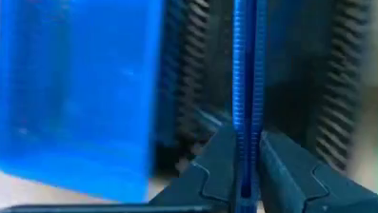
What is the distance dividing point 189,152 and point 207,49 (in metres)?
0.074

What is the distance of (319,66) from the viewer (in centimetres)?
19.5

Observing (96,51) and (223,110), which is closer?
(223,110)

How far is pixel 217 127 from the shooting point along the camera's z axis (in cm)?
22.5

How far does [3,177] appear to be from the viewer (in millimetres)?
313

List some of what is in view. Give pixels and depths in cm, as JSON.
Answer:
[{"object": "black basket", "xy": [321, 62], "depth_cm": 19.4}, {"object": "thin blue razor", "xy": [250, 32], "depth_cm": 9.1}]

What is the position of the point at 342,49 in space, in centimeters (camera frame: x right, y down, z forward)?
(9.9, -3.6, 18.8)

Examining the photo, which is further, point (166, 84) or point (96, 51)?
point (96, 51)

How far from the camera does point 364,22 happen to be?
14.1 centimetres

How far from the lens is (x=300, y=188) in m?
0.061

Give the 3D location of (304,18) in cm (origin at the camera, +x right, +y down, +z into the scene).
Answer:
(7.7, -5.8, 19.5)

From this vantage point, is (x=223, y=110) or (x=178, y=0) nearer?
(x=178, y=0)

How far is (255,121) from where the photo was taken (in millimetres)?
96

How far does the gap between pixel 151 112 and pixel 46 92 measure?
4.33 inches

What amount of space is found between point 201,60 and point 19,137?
141 millimetres

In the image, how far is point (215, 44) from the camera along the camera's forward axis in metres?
0.219

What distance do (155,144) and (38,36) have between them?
0.123 m

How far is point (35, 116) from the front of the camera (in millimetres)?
246
